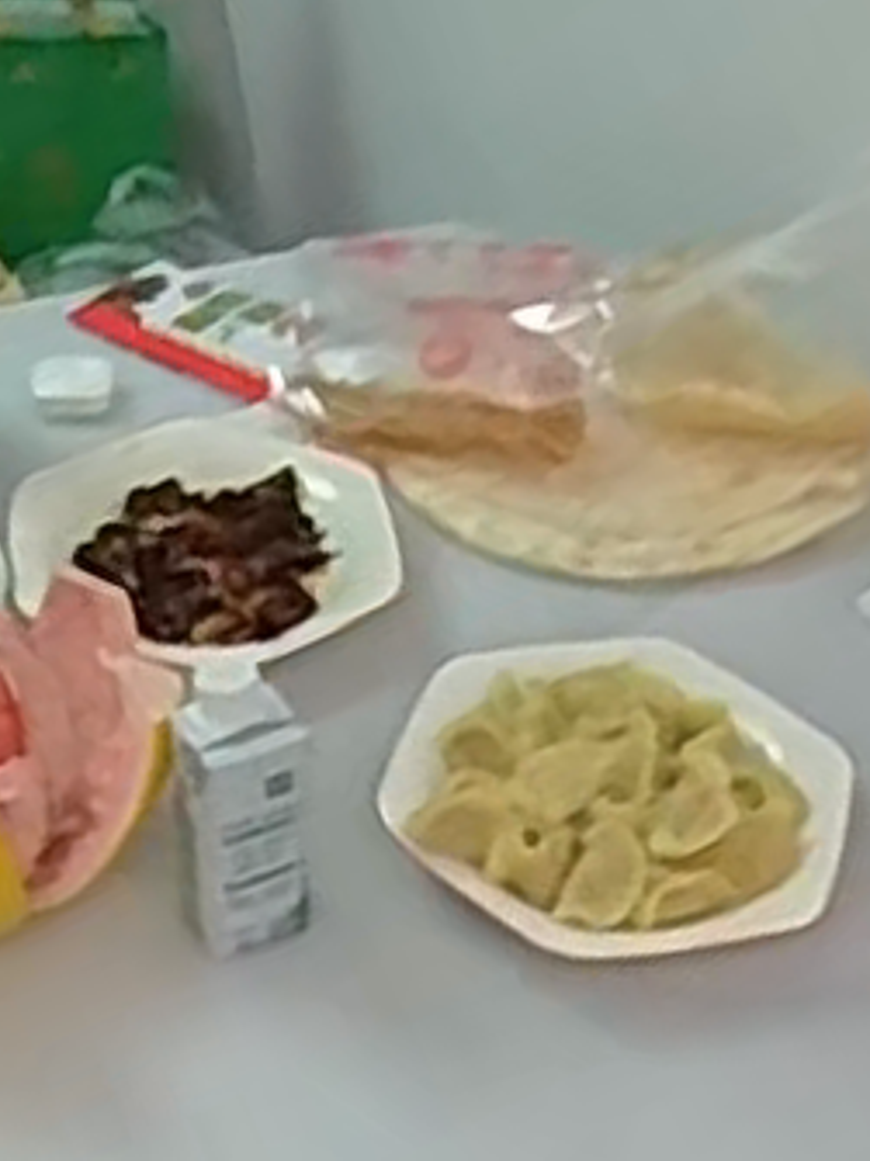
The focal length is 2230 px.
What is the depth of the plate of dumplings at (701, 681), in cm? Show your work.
Edges: (376, 798), (855, 798)
True size ≈ 21.9 cm
Size in the image = 855 - 376 = 479 px
Depth = focal length × true size / size in the image = 2230 × 21.9 / 479 = 102.0 cm
